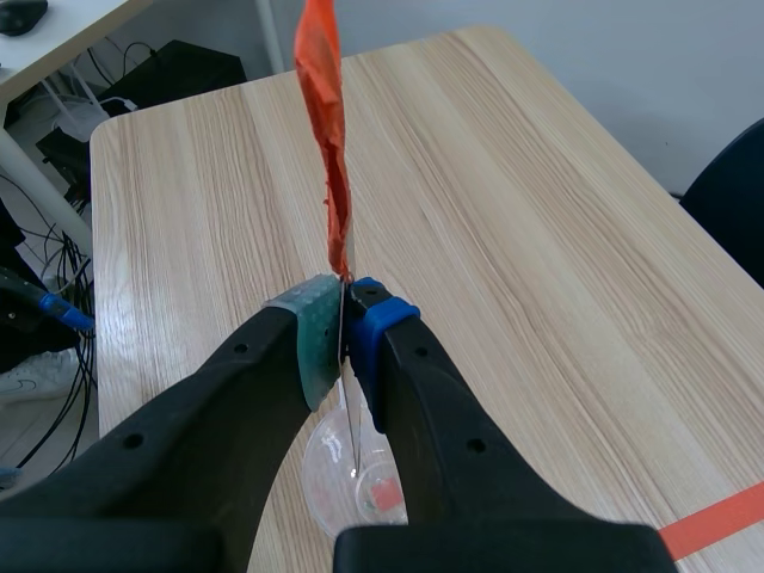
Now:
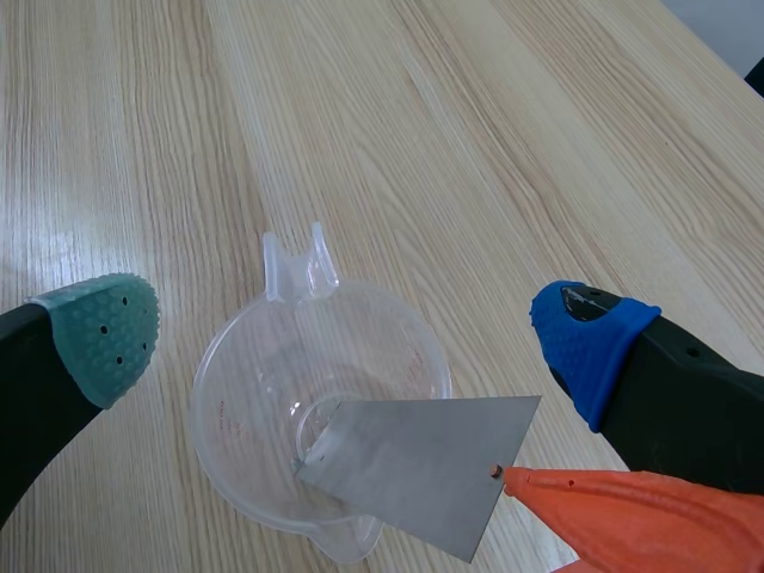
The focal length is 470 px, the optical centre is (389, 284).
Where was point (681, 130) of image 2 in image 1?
[629, 247]
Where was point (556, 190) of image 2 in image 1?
[535, 301]
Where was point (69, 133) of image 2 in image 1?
[175, 267]
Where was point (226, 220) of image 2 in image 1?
hidden
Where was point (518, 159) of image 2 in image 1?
[506, 277]
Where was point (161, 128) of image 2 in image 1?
[241, 261]
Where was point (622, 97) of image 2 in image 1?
[584, 221]
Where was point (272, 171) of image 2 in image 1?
hidden
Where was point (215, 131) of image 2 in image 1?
[281, 263]
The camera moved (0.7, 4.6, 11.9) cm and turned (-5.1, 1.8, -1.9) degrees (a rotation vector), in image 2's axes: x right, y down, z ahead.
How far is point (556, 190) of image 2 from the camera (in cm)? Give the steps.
In image 1: (535, 301)
Lens distortion: small
Without the rotation = (535, 301) rotated by (5.1, -1.8, 1.9) degrees = (519, 264)
Parallax in y = 264 - 190 = 74 px
Pixels from centre = 264 - 284 = -20 px
Depth = (focal length * move down - pixels from centre * move ahead) / parallax = (470 * 4.6 - (-20) * 11.9) / 74 = (2162 - (-238)) / 74 = 2400 / 74 = 32.4 cm
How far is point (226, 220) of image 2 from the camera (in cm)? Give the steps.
In image 1: hidden, so can't triangulate
Estimated depth ~ 30.8 cm
